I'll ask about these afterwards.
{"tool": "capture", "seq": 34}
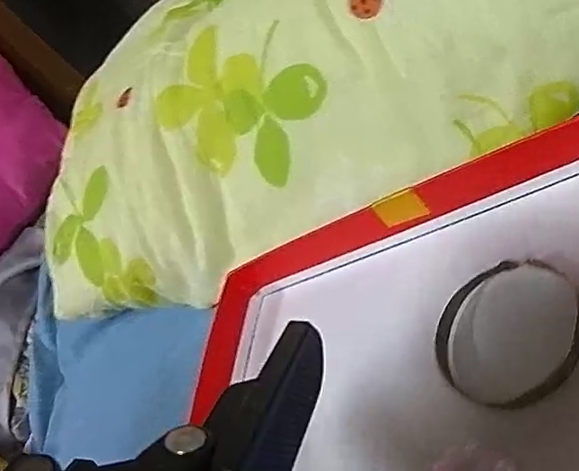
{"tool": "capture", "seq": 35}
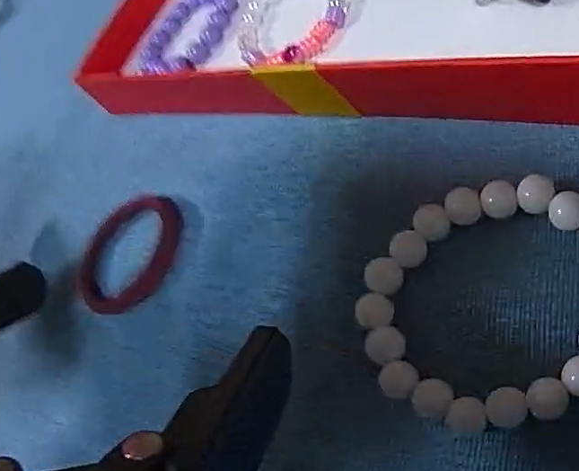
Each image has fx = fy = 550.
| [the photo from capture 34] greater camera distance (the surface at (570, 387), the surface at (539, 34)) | the surface at (539, 34) |
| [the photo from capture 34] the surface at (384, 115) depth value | 0.273 m |
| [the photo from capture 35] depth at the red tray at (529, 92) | 0.126 m |
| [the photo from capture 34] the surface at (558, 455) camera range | 0.158 m |
